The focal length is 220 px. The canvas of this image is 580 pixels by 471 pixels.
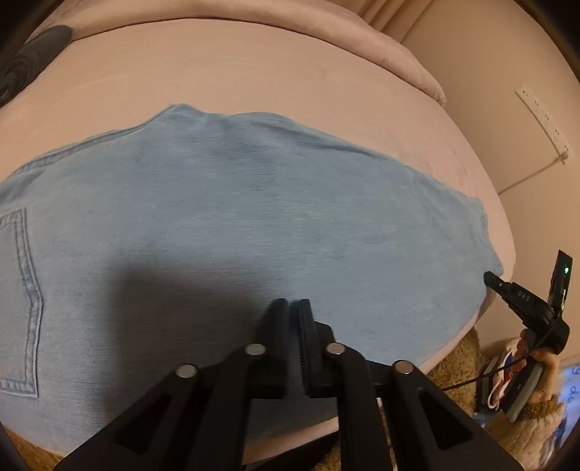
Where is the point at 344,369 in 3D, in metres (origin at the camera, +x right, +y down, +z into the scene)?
(0.017, 0.039, 0.062)

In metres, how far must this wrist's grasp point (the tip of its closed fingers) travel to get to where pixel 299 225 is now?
0.048

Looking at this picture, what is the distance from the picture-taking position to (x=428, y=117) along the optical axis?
1.300ft

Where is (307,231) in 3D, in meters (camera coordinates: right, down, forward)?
(0.011, -0.010, 0.137)

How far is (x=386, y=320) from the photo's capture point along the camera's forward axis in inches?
5.34

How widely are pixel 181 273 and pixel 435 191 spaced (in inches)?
11.21

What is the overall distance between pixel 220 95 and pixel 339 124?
0.403ft

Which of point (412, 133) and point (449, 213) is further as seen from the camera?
point (412, 133)

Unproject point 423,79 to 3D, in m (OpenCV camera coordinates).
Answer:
(0.457, -0.574, 0.497)

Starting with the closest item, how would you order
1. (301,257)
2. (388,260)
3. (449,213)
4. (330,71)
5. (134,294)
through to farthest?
(134,294) → (301,257) → (388,260) → (449,213) → (330,71)

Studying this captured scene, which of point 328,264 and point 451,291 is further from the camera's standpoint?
point 451,291

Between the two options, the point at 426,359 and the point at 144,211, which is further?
the point at 426,359

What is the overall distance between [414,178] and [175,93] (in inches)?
10.38

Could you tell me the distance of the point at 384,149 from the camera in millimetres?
219

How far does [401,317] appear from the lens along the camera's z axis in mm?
141

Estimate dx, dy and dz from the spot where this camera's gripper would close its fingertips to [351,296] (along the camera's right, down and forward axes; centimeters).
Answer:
(3.8, -0.4, 0.1)

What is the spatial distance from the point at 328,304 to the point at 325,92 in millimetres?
252

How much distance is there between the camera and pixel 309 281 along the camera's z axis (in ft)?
0.410

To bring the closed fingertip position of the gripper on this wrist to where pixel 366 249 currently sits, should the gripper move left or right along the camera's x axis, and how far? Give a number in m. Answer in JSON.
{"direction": "right", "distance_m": 0.054}

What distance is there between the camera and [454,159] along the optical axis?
347 mm

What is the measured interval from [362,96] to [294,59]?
4.73 inches

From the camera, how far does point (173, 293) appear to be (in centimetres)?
9.5

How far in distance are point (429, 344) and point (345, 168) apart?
164 mm

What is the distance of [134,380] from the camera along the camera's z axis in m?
0.070

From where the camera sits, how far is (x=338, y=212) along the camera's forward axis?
0.153 meters

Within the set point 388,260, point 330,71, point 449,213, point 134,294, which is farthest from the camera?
point 330,71

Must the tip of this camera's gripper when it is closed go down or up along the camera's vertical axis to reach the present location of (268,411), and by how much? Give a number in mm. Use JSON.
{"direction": "down", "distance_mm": 50}
